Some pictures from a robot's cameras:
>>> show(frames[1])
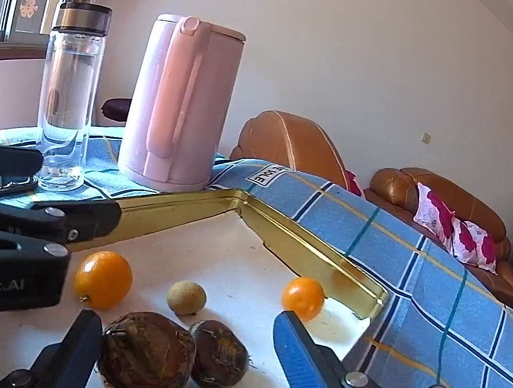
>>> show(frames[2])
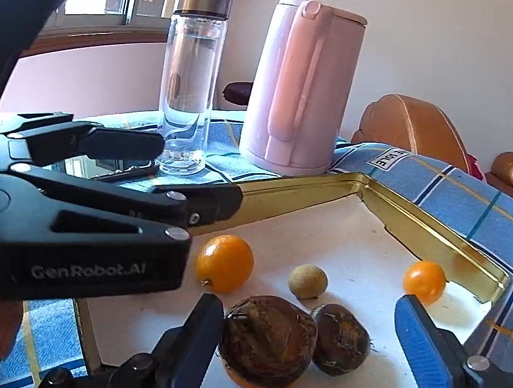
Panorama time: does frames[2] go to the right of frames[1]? no
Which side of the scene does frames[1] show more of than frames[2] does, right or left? right
